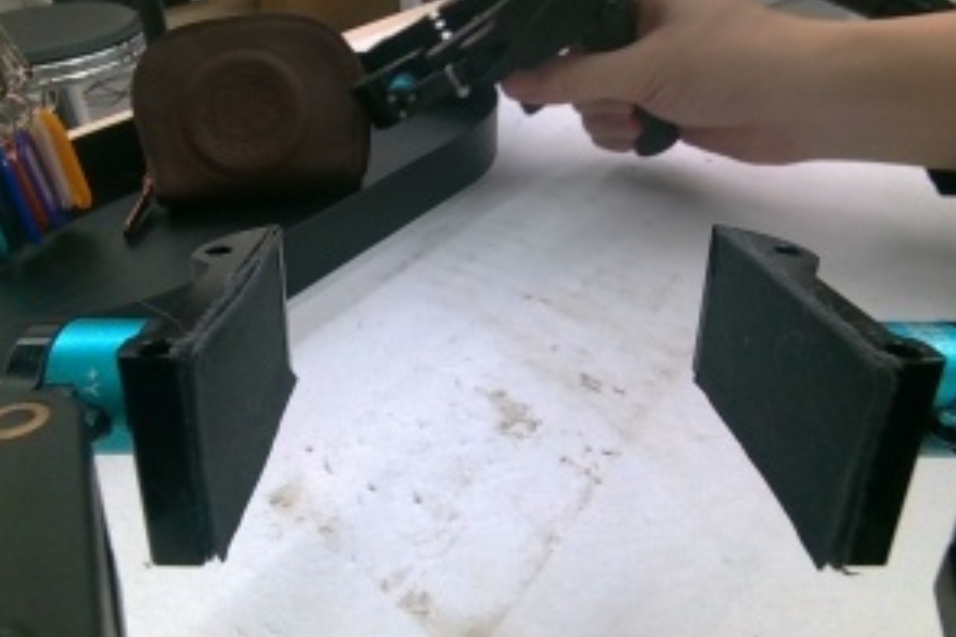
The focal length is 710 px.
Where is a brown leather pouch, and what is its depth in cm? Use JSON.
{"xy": [252, 125], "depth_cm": 32.0}
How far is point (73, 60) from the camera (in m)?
0.995
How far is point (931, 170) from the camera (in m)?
0.281
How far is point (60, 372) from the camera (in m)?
0.084
